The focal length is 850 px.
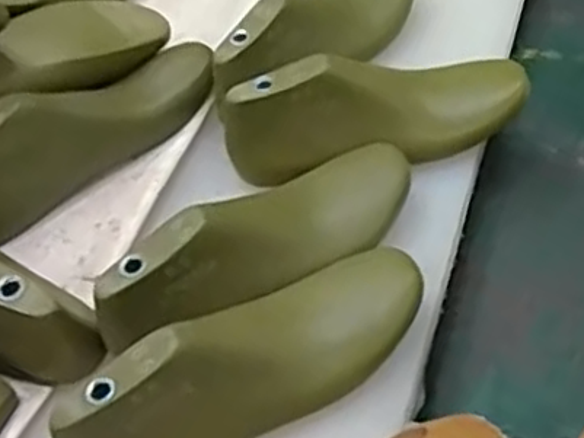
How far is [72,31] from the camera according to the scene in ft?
2.34

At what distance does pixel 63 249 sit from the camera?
26.42 inches

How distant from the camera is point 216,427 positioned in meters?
0.52

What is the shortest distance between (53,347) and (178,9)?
0.39 meters

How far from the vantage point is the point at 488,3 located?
78.1 centimetres

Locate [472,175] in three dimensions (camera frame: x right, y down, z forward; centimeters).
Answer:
(14.4, -3.5, 65.9)

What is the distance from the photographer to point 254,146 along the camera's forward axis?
65.3 cm

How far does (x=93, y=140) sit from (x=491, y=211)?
321 millimetres

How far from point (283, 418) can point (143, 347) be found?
98 millimetres

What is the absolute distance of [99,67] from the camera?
0.71 m

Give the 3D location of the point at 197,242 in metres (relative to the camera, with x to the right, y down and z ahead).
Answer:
(-0.057, 0.014, 0.550)

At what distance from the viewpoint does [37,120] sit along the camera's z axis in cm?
66.8

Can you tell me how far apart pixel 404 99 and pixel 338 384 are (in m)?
0.23

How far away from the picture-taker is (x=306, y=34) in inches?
27.73

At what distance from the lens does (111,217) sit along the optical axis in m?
0.69

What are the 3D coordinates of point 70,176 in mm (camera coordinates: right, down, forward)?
(-171, -34, 711)
